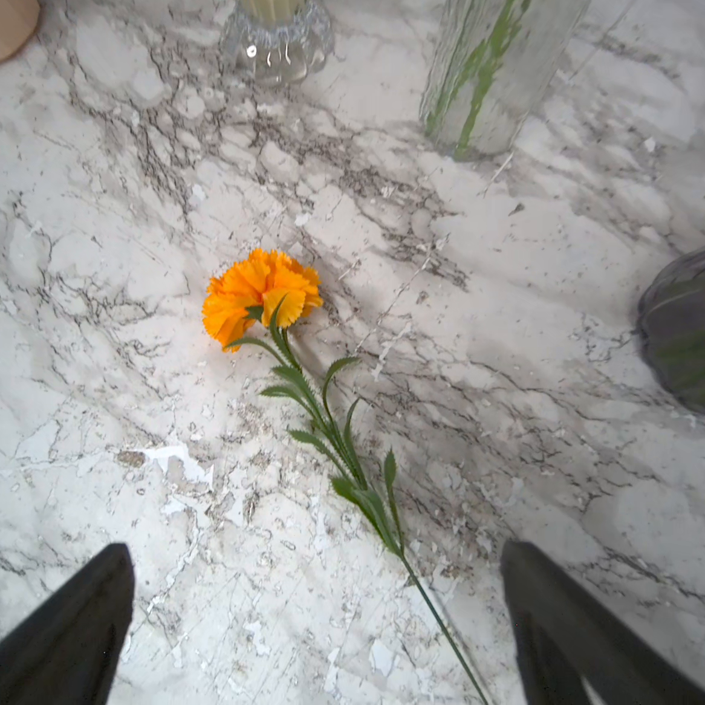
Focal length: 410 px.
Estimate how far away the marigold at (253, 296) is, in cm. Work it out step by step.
Actual size ≈ 7.1 cm
Endpoints: (204, 321), (311, 267)
Size in pixels = √((311 - 204)² + (321 - 267)²) = 120 px
Depth = focal length · actual size / size in pixels = 410 · 7.1 / 120 = 24.3 cm
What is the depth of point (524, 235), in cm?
28.7
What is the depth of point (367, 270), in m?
0.282
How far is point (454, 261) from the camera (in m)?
0.283
